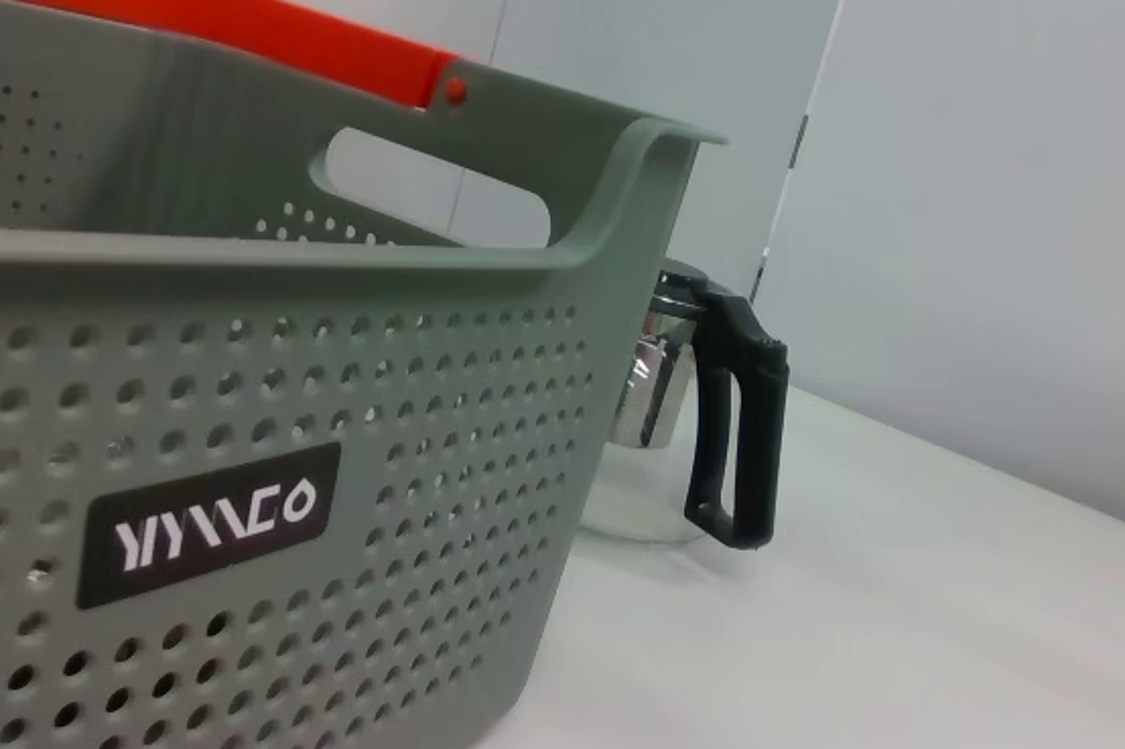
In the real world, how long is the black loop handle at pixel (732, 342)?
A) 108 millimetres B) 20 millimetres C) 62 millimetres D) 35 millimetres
A
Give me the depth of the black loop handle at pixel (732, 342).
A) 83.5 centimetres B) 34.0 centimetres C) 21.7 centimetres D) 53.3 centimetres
D
